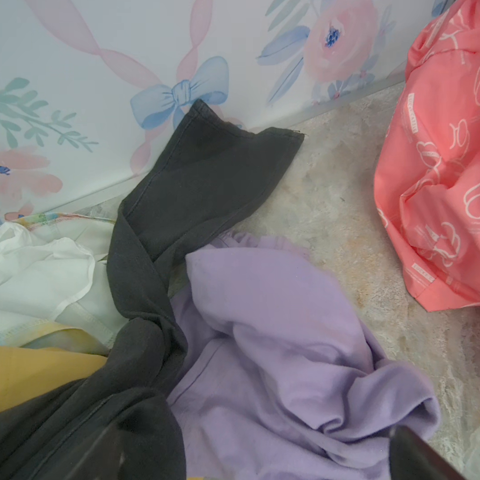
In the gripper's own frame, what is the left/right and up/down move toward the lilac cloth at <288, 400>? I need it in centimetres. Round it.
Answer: 3 centimetres to the right and 10 centimetres down.
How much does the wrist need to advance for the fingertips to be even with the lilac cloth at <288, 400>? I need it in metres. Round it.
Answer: About 0.10 metres.
